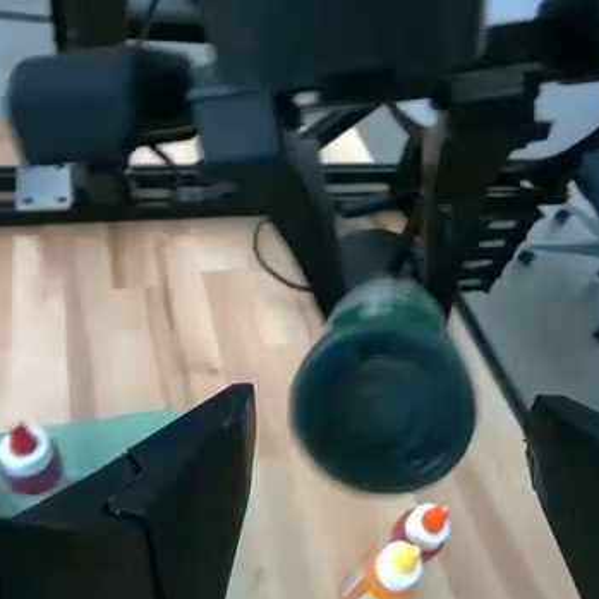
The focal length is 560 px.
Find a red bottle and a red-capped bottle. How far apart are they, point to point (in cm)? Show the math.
Red bottle: pixel (423, 526), depth ≈ 36.8 cm
Red-capped bottle: pixel (30, 464), depth ≈ 33.8 cm
Gap across the image ≈ 24.9 cm
Depth gap = 36.8 − 33.8 = 3.0 cm
Distance = √(gap across the image² + depth gap²) = √(24.9² + 3.0²) = 25.1 cm
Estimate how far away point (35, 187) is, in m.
0.575
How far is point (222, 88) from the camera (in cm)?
14.6
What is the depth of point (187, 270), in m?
0.583
